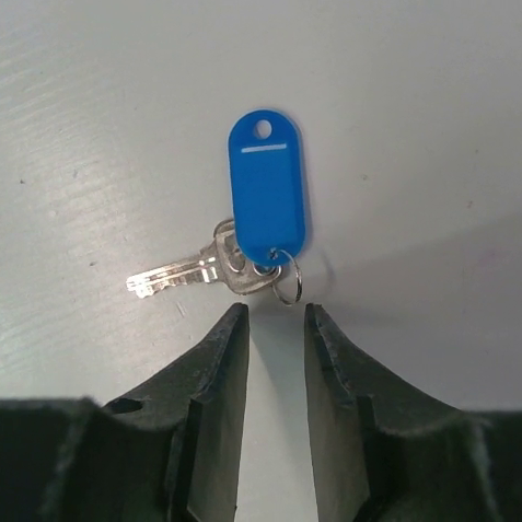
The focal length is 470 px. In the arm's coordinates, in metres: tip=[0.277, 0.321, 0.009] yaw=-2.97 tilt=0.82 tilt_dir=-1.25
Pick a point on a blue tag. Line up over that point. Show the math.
Blue tag: pixel (265, 161)
Going straight down, the gripper lands at: (277, 310)
Gap right in the picture ≈ -0.003 m
Gap up in the picture ≈ 0.047 m
Picture right, in the arm's axes = (cos(yaw), sin(yaw)) = (cos(-2.97), sin(-2.97)) = (-0.985, -0.171)
Picture up, in the arm's axes = (-sin(yaw), cos(yaw)) = (0.171, -0.985)
Move = gap right × picture right + gap up × picture up = -0.003 × (-0.985, -0.171) + 0.047 × (0.171, -0.985) = (0.011, -0.046) m
Goal = tip + move = (0.277, 0.321) + (0.011, -0.046) = (0.288, 0.275) m
Distance to move = √(0.011² + (-0.046)²) = 0.047 m
Lined up to begin with (within 0.02 m)? 0.047 ≥ 0.02, so no
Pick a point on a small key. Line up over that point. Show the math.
Small key: pixel (220, 264)
Going straight down, the gripper lands at: (277, 310)
Gap right in the picture ≈ -0.019 m
Gap up in the picture ≈ 0.014 m
Picture right, in the arm's axes = (cos(yaw), sin(yaw)) = (cos(-2.97), sin(-2.97)) = (-0.985, -0.171)
Picture up, in the arm's axes = (-sin(yaw), cos(yaw)) = (0.171, -0.985)
Move = gap right × picture right + gap up × picture up = -0.019 × (-0.985, -0.171) + 0.014 × (0.171, -0.985) = (0.021, -0.011) m
Goal = tip + move = (0.277, 0.321) + (0.021, -0.011) = (0.298, 0.310) m
Distance to move = √(0.021² + (-0.011)²) = 0.024 m
Lined up to begin with (within 0.02 m)? 0.024 ≥ 0.02, so no
